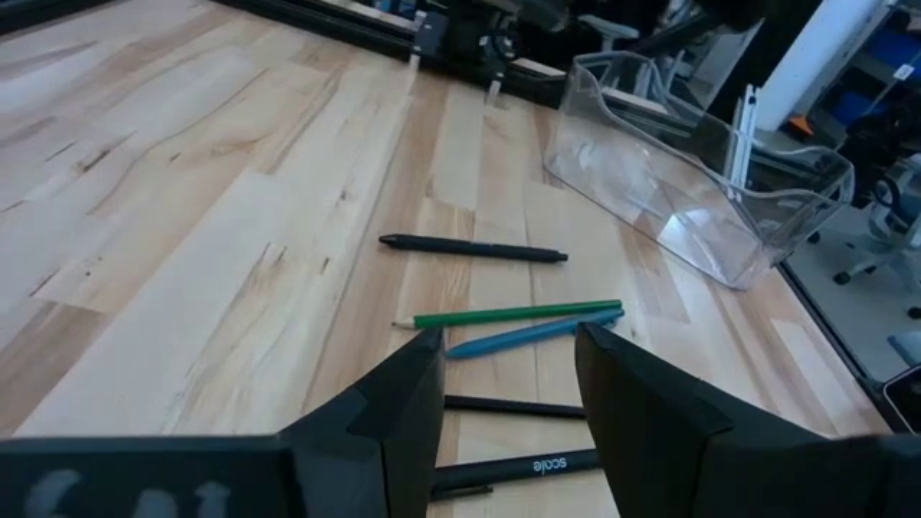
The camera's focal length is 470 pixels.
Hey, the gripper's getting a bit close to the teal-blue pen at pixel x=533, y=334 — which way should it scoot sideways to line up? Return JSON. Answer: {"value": "right"}
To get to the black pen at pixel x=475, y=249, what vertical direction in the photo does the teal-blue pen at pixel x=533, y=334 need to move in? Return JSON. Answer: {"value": "up"}
